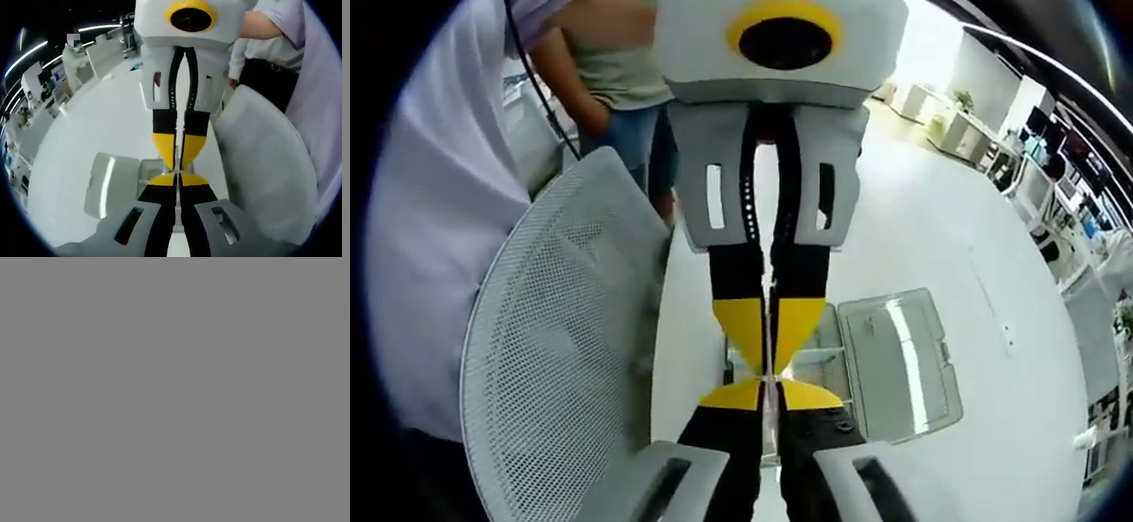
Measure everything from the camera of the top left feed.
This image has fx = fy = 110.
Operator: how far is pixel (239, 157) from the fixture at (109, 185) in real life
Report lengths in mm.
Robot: 320 mm
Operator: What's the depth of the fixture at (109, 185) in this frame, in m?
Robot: 0.197 m
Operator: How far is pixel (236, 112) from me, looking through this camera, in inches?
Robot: 10.5 in
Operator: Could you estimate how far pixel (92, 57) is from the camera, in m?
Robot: 0.685 m
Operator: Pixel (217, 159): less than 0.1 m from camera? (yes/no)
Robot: no
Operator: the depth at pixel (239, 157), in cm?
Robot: 25.0 cm
